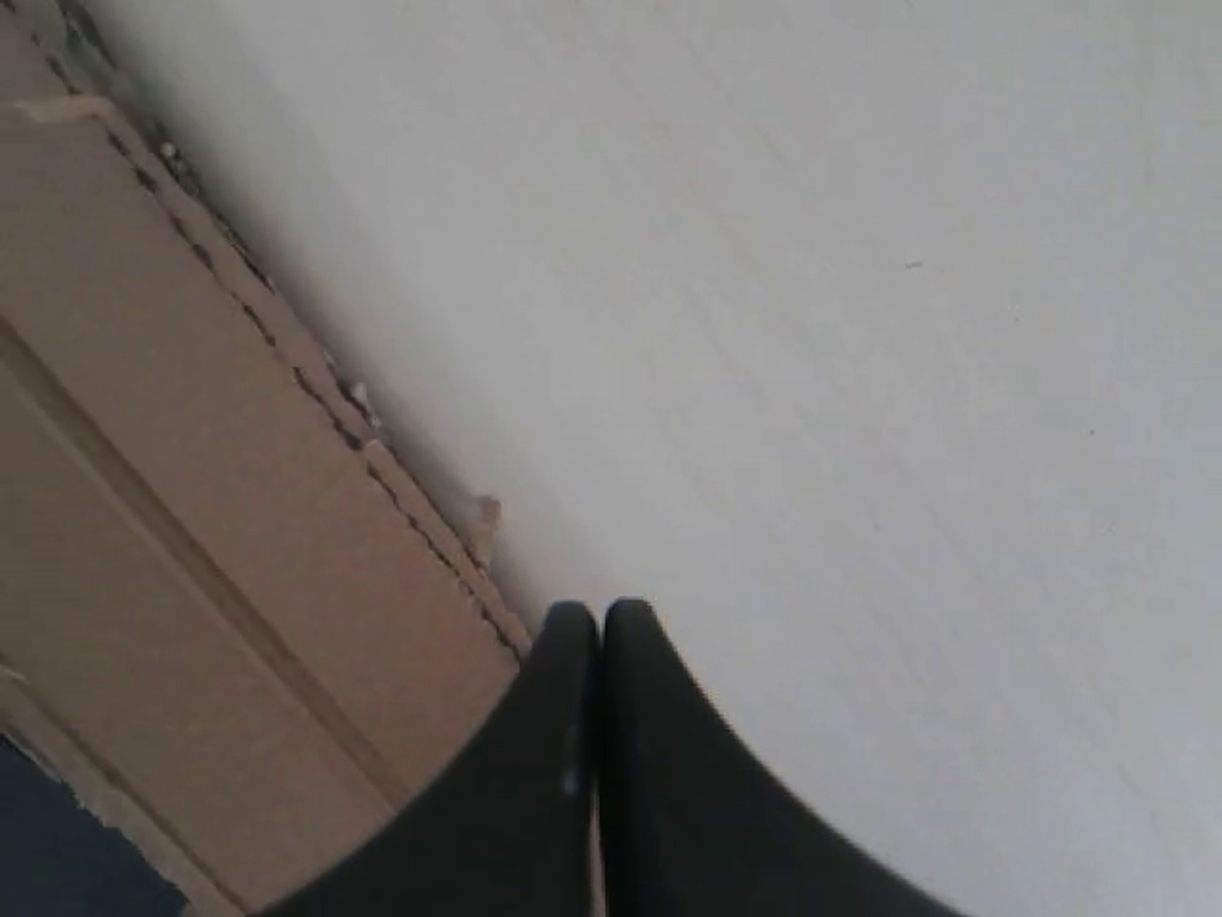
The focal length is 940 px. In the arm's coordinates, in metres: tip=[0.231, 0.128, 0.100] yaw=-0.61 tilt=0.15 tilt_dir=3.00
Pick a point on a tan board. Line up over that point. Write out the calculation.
Tan board: pixel (212, 554)
Spot straight below the gripper: (664, 365)
Error right in the picture ≈ -0.114 m
Error up in the picture ≈ -0.059 m
Picture right, in the arm's axes = (cos(yaw), sin(yaw)) = (cos(-0.61), sin(-0.61)) = (0.820, -0.573)
Picture up, in the arm's axes = (-sin(yaw), cos(yaw)) = (0.573, 0.820)
Move = error right × picture right + error up × picture up = -0.114 × (0.820, -0.573) + (-0.059) × (0.573, 0.820) = (-0.127, 0.017) m
New position = tip + move = (0.231, 0.128) + (-0.127, 0.017) = (0.104, 0.145) m
Distance to move = √((-0.127)² + 0.017²) = 0.128 m
Lined up already (within 0.02 m)? 0.128 ≥ 0.02, so no
